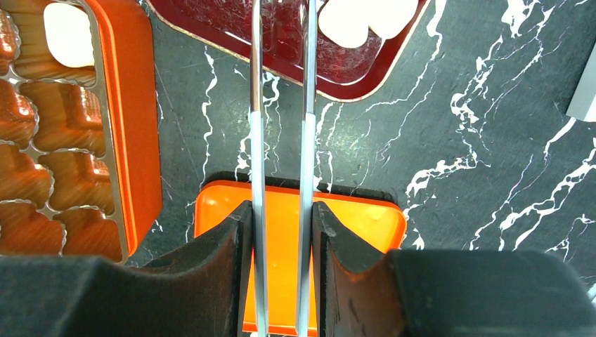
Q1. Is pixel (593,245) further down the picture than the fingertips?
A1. Yes

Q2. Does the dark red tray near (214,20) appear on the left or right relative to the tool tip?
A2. Left

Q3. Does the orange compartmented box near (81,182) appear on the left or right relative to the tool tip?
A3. Left

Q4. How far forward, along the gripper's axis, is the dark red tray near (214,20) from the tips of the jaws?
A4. 128 millimetres

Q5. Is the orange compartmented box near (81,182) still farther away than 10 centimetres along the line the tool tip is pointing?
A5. No

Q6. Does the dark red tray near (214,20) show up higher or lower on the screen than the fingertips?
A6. Higher

